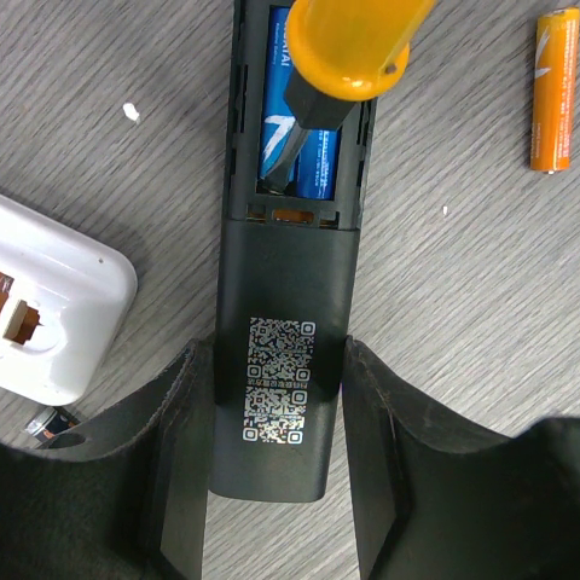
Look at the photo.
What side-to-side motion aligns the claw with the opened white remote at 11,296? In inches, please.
The horizontal offset in the image from the tool tip to the opened white remote at 11,296 is 2.7 in left.
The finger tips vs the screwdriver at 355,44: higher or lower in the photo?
The finger tips are lower in the photo.
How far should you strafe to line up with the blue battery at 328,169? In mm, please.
The left-right offset of the blue battery at 328,169 with respect to the end effector is 14 mm right.
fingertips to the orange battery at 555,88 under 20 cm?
yep
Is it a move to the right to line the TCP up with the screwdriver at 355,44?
yep
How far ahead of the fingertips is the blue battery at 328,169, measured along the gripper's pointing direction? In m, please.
Along the gripper's pointing direction, the blue battery at 328,169 lies ahead of the fingertips by 0.023 m.
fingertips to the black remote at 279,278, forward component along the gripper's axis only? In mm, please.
The approach depth from the fingertips to the black remote at 279,278 is about 6 mm.
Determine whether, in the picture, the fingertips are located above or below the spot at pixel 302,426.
The fingertips appear above the spot at pixel 302,426 in the picture.
